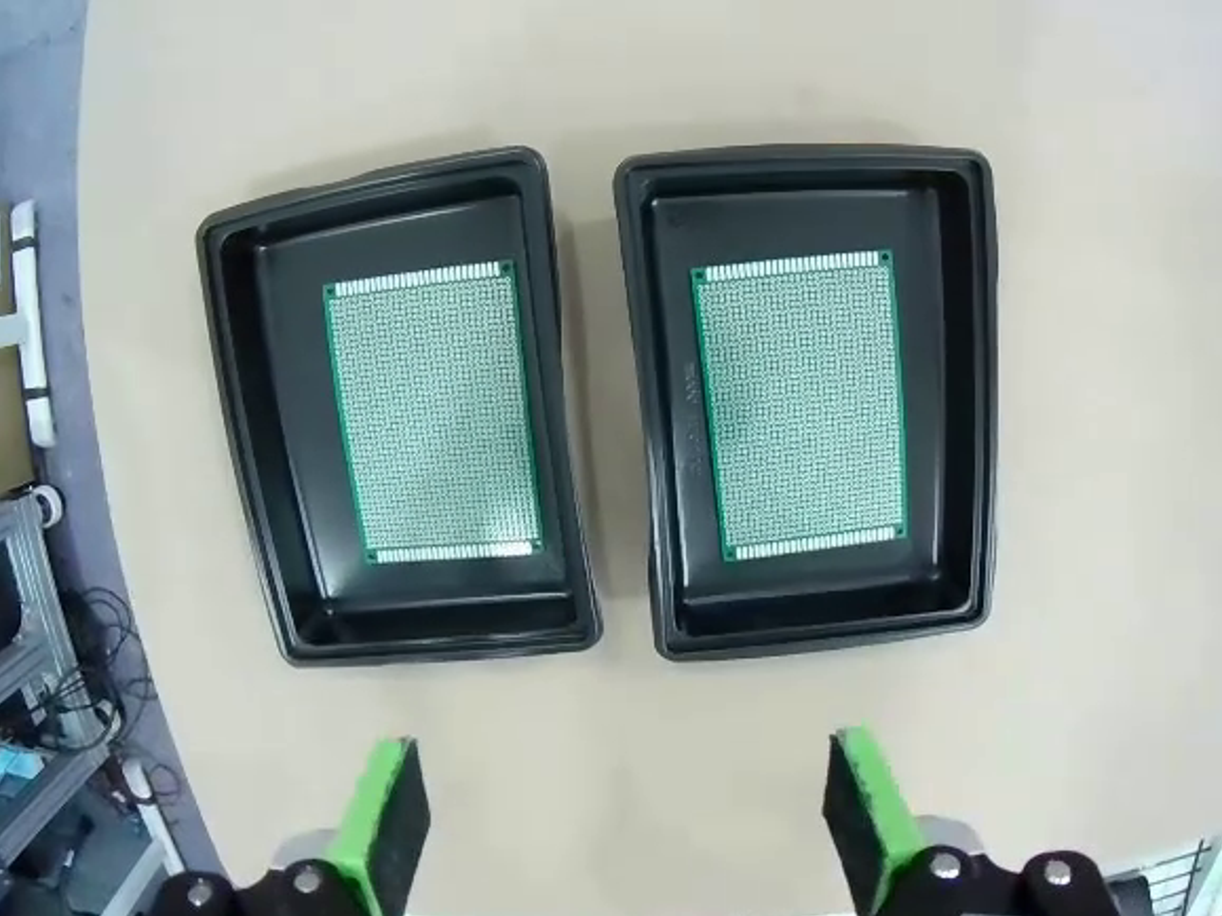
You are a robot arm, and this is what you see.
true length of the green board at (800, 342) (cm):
11.9
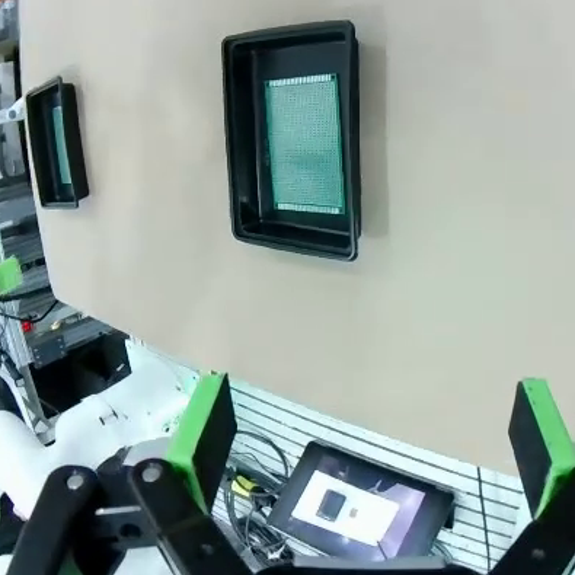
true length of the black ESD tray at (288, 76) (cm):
19.1
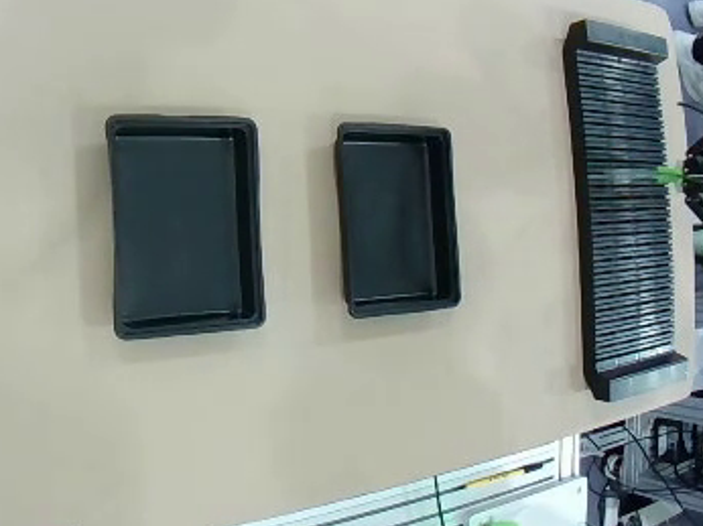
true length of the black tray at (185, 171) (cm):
18.8
